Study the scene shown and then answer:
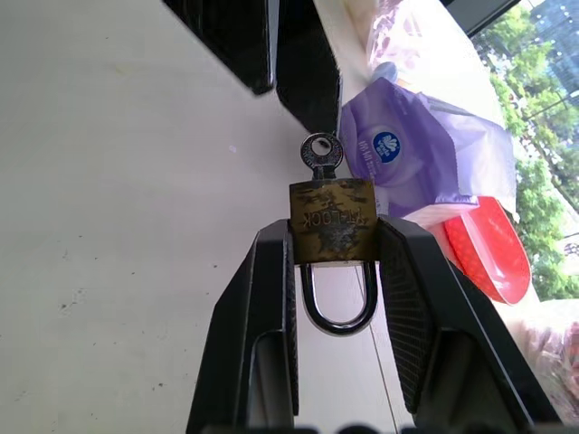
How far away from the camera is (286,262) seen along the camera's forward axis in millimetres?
75

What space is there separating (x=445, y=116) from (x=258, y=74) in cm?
22.0

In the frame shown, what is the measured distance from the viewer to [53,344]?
0.475ft

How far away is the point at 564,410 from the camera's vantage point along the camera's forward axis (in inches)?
11.22

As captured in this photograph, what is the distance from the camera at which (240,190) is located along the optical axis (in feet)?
0.793

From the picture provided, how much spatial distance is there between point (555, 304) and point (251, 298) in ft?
1.238

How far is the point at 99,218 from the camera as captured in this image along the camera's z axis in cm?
17.6

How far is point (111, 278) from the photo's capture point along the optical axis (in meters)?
0.169

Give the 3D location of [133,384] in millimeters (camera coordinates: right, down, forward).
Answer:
(-68, 75, 158)

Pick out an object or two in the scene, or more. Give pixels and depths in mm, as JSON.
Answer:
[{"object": "padlock", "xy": [333, 221], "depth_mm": 96}, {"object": "key", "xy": [320, 155], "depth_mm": 110}]

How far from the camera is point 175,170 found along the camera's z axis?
0.704ft

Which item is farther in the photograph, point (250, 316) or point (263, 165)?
point (263, 165)

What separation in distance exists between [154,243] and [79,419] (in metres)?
0.083

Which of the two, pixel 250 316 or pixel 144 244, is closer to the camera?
pixel 250 316

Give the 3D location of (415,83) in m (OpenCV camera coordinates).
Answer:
(0.149, -0.151, 0.403)

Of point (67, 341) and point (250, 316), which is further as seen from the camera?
point (67, 341)

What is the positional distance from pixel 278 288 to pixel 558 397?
34.1 centimetres

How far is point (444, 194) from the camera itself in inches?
10.51
